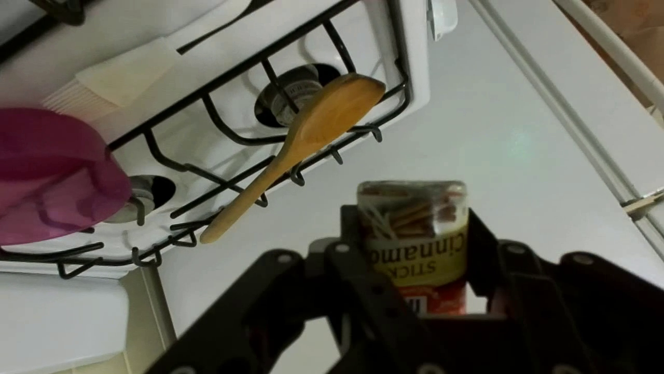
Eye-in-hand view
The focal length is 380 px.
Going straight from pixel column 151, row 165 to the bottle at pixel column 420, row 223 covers 0.340 metres.
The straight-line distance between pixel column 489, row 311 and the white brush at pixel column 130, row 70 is 0.245 metres.
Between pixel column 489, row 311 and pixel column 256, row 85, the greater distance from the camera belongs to pixel column 256, row 85.
